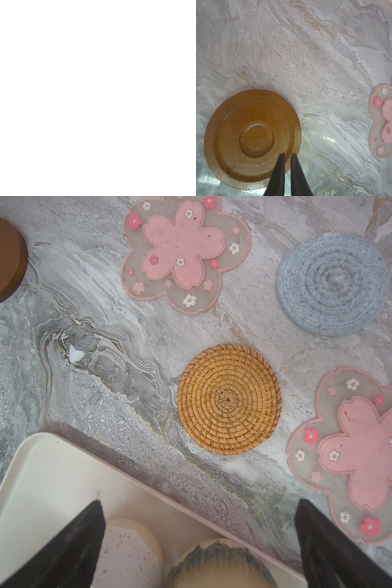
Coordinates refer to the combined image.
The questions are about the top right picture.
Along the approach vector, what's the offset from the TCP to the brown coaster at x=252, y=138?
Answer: Around 1.4 inches
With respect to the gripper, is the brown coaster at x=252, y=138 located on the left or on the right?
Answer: Left
